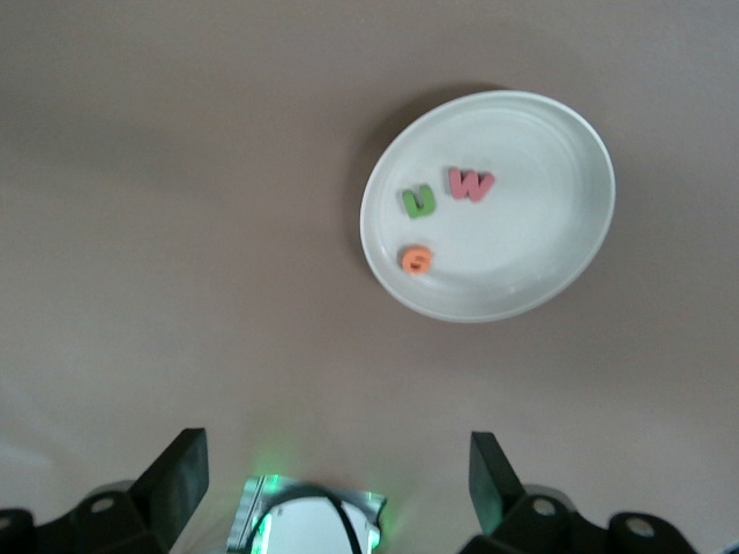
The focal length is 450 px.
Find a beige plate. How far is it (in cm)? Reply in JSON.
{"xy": [543, 271], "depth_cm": 39.5}
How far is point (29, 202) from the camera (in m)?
0.364
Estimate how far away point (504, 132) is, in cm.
33.1
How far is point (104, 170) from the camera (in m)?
0.349
